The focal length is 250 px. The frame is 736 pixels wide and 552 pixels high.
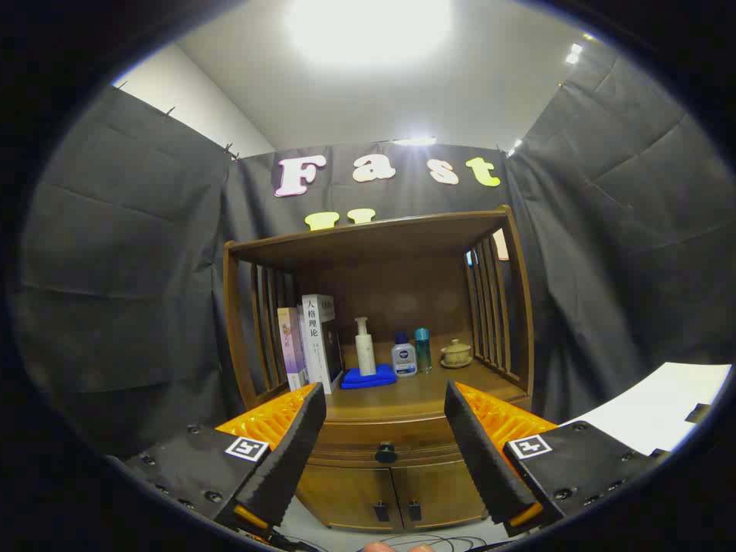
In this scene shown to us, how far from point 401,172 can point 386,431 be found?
1454 millimetres

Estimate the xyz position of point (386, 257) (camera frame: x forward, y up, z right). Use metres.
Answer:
(0.691, 0.057, 0.051)

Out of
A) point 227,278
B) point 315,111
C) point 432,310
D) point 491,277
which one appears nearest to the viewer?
point 227,278

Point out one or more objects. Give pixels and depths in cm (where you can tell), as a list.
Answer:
- counter stand books (310, 341): 53.7 cm
- drawer (382, 445): 33.6 cm
- lidded cup (456, 353): 59.2 cm
- wooden cabinet (382, 491)
- pump bottle (364, 347): 62.2 cm
- blue cloth (359, 381): 55.1 cm

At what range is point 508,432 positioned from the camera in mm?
71

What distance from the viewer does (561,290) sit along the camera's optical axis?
908mm

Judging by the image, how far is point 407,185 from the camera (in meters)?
1.343

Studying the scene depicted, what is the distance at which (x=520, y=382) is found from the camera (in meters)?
0.361

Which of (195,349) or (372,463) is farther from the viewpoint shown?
(195,349)

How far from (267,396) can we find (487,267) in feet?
1.988

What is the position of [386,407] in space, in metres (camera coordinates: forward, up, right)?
(0.418, -0.287, 0.030)

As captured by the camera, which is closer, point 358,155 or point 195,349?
point 195,349

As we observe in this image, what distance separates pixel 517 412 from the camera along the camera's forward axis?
0.086 meters

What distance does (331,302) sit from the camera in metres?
0.679

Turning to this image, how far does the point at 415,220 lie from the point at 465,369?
1.486 ft

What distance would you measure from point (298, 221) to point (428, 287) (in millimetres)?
800

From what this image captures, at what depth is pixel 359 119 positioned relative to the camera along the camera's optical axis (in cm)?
207.1

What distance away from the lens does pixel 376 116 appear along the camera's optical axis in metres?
2.013
